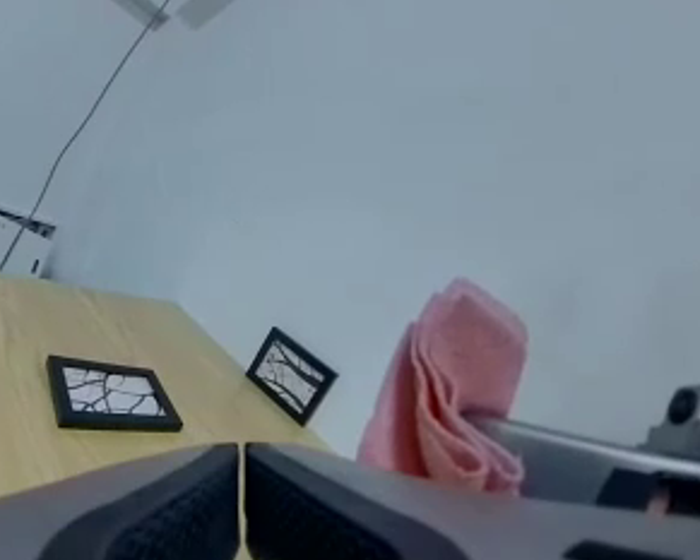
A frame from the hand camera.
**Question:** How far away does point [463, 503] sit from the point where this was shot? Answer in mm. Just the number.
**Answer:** 79

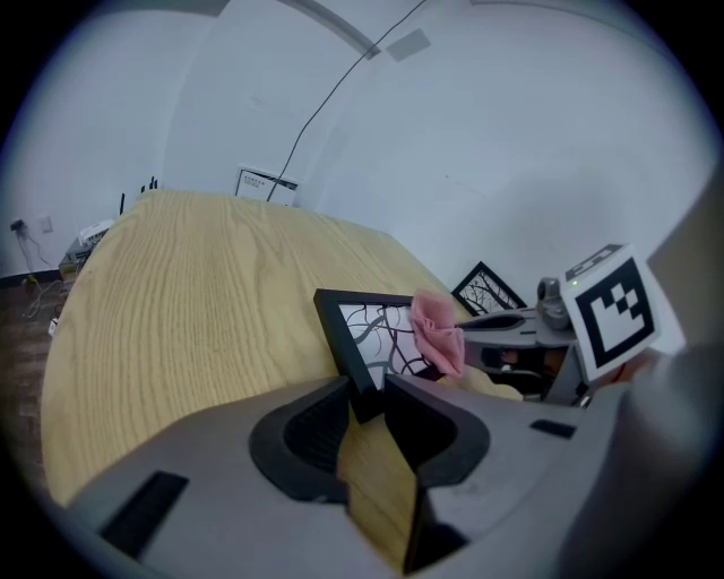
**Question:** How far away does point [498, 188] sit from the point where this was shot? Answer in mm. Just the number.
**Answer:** 320

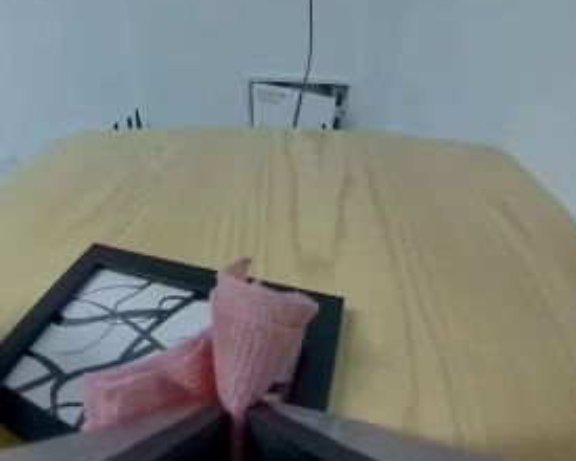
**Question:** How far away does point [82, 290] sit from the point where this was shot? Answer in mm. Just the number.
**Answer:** 148

